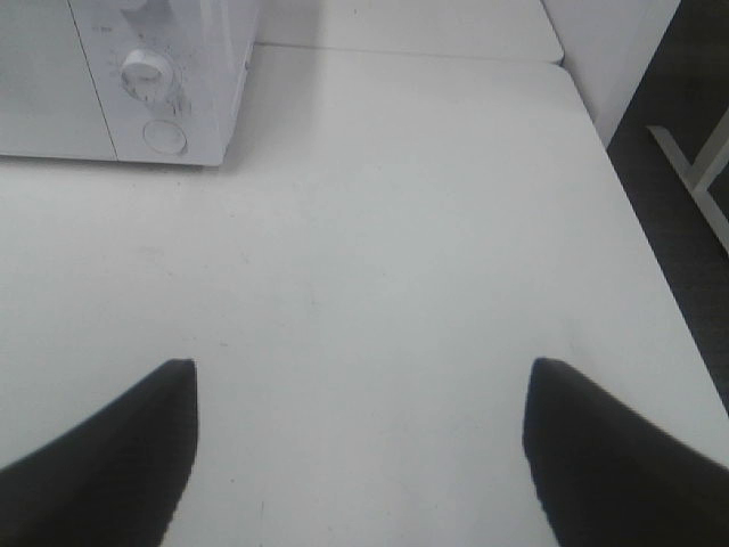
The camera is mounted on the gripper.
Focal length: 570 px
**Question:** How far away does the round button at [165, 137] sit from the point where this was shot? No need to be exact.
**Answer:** about 0.50 m

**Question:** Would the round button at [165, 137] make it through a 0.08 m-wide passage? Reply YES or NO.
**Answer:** YES

